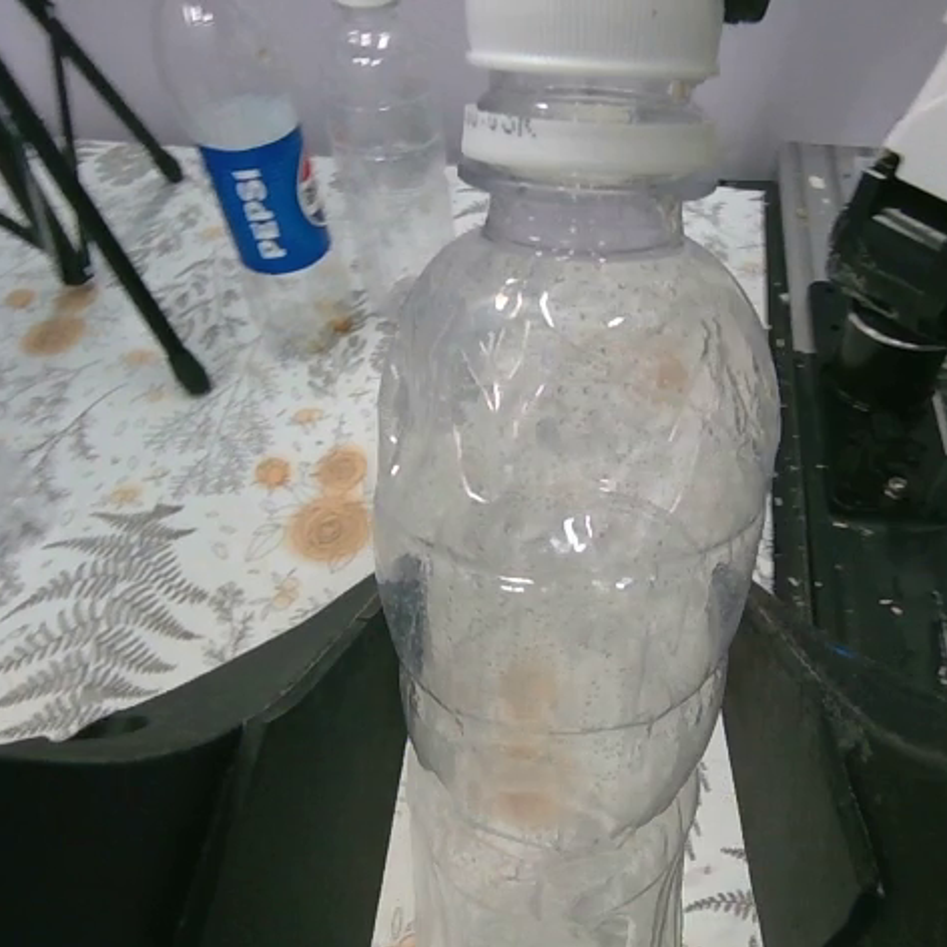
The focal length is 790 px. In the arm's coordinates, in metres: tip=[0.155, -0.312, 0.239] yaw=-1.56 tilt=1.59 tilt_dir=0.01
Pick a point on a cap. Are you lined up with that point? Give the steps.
Cap: at (594, 39)
Going straight down, the gripper lands at: (568, 583)
Error right in the picture ≈ 0.003 m
Error up in the picture ≈ 0.006 m
Picture right, in the arm's axes = (cos(yaw), sin(yaw)) = (cos(-1.56), sin(-1.56)) = (0.011, -1.000)
Picture up, in the arm's axes = (-sin(yaw), cos(yaw)) = (1.000, 0.011)
Move = error right × picture right + error up × picture up = 0.003 × (0.011, -1.000) + 0.006 × (1.000, 0.011) = (0.006, -0.003) m
Target = tip + move = (0.155, -0.312) + (0.006, -0.003) = (0.161, -0.315) m
Length of the move = √(0.006² + (-0.003)²) = 0.007 m
Lined up (within 0.02 m)? 0.007 < 0.02, so yes
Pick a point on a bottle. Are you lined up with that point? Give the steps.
Bottle: at (223, 71)
Going straight down, the gripper lands at: (568, 583)
Error right in the picture ≈ -0.170 m
Error up in the picture ≈ 0.312 m
Picture right, in the arm's axes = (cos(yaw), sin(yaw)) = (cos(-1.56), sin(-1.56)) = (0.011, -1.000)
Picture up, in the arm's axes = (-sin(yaw), cos(yaw)) = (1.000, 0.011)
Move = error right × picture right + error up × picture up = -0.170 × (0.011, -1.000) + 0.312 × (1.000, 0.011) = (0.310, 0.173) m
Target = tip + move = (0.155, -0.312) + (0.310, 0.173) = (0.465, -0.139) m
Length of the move = √(0.310² + 0.173²) = 0.355 m
Lined up (within 0.02 m)? 0.355 ≥ 0.02, so no
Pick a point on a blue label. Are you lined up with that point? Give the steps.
Blue label: at (263, 185)
Going straight down, the gripper lands at: (568, 583)
Error right in the picture ≈ -0.166 m
Error up in the picture ≈ 0.306 m
Picture right, in the arm's axes = (cos(yaw), sin(yaw)) = (cos(-1.56), sin(-1.56)) = (0.011, -1.000)
Picture up, in the arm's axes = (-sin(yaw), cos(yaw)) = (1.000, 0.011)
Move = error right × picture right + error up × picture up = -0.166 × (0.011, -1.000) + 0.306 × (1.000, 0.011) = (0.304, 0.169) m
Target = tip + move = (0.155, -0.312) + (0.304, 0.169) = (0.459, -0.143) m
Length of the move = √(0.304² + 0.169²) = 0.348 m
Lined up (within 0.02 m)? 0.348 ≥ 0.02, so no
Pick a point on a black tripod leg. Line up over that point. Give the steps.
Black tripod leg: at (37, 135)
Going straight down, the gripper lands at: (568, 583)
Error right in the picture ≈ -0.276 m
Error up in the picture ≈ 0.310 m
Picture right, in the arm's axes = (cos(yaw), sin(yaw)) = (cos(-1.56), sin(-1.56)) = (0.011, -1.000)
Picture up, in the arm's axes = (-sin(yaw), cos(yaw)) = (1.000, 0.011)
Move = error right × picture right + error up × picture up = -0.276 × (0.011, -1.000) + 0.310 × (1.000, 0.011) = (0.307, 0.279) m
Target = tip + move = (0.155, -0.312) + (0.307, 0.279) = (0.462, -0.033) m
Length of the move = √(0.307² + 0.279²) = 0.415 m
Lined up before the move (within 0.02 m)? 0.415 ≥ 0.02, so no
